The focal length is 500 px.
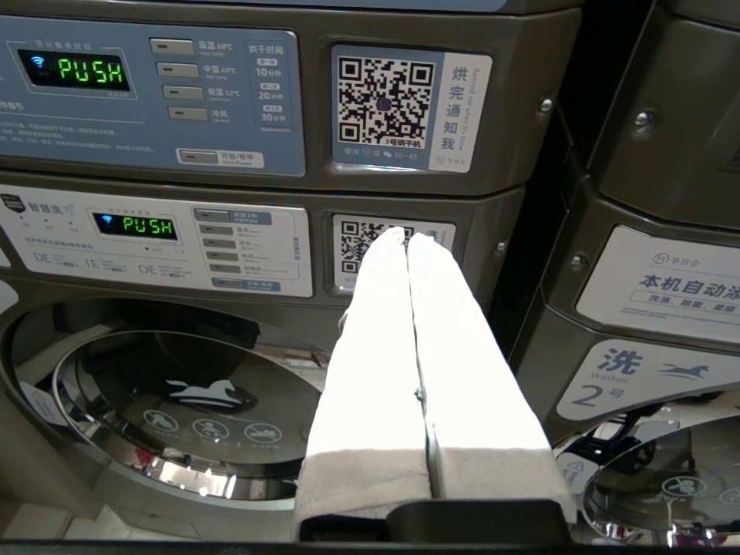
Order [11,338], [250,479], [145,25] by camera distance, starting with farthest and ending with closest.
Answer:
[250,479] > [11,338] > [145,25]

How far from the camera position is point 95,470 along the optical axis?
2.940ft

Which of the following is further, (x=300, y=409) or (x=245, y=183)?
(x=300, y=409)

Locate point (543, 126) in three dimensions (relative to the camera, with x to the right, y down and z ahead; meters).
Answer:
(0.128, -0.112, 0.379)

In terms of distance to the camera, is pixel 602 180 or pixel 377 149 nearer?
pixel 377 149

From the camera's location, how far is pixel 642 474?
70.2 centimetres

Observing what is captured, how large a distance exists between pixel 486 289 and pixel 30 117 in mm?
411

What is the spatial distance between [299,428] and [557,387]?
0.36 metres

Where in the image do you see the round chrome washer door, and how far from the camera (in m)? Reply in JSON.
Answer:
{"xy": [190, 400], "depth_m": 0.693}

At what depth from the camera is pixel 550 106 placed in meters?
0.37

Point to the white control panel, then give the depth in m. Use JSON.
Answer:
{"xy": [152, 238], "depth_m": 0.443}

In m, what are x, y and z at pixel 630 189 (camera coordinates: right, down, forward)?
(0.199, -0.068, 0.392)

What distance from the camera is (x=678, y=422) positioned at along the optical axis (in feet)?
1.92

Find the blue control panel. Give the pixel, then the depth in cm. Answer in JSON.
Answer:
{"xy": [89, 93], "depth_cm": 34.5}

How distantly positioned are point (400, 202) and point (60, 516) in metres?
1.23

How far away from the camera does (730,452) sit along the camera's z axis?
2.091 feet

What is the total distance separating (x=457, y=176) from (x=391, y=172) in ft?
0.17

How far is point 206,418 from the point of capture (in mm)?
717

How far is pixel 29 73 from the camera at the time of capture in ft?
1.11

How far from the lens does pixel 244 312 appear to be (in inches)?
20.12
